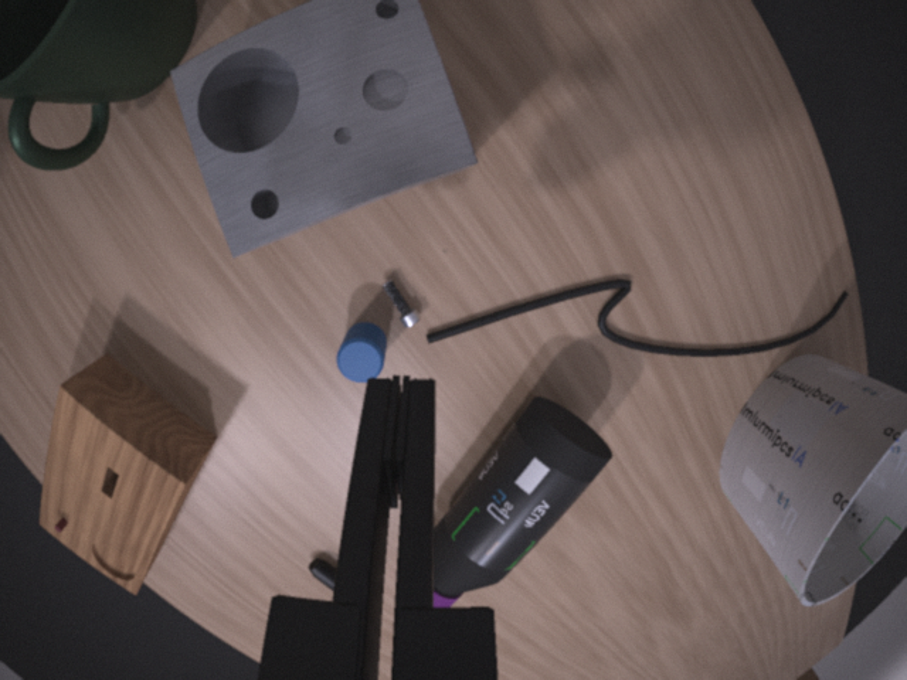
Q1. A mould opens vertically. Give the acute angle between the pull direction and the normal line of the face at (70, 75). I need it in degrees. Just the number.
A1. 89

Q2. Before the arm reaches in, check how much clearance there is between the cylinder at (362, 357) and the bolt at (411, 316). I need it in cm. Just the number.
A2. 1.1

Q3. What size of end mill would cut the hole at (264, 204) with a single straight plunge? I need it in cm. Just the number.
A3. 1.0

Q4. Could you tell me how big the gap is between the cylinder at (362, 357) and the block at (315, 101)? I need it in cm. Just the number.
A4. 5.2

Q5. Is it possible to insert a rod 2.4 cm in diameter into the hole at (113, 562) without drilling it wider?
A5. Yes.

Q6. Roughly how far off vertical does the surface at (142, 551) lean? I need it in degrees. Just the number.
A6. 89

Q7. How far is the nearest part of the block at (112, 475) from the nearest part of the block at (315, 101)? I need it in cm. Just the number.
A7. 12.1

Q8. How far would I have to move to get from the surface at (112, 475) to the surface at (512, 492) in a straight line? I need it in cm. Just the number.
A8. 22.6

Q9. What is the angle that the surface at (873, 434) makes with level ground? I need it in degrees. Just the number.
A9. 86

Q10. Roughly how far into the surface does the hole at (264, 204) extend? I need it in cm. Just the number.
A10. 1.3

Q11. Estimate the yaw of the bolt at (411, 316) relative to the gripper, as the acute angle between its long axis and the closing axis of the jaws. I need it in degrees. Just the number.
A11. 58

